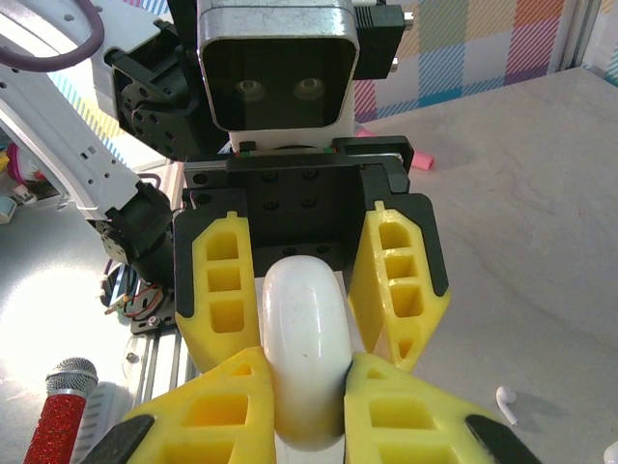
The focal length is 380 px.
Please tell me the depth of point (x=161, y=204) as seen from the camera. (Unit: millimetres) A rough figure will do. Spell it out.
four hundred seventy-three millimetres
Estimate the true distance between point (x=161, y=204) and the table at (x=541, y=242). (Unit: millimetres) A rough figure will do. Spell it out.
four hundred sixty-seven millimetres
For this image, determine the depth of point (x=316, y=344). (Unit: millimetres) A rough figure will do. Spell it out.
seventy-nine millimetres
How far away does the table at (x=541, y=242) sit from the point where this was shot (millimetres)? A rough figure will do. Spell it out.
four hundred fifty-four millimetres
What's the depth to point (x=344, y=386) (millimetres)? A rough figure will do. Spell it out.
seventy-eight millimetres
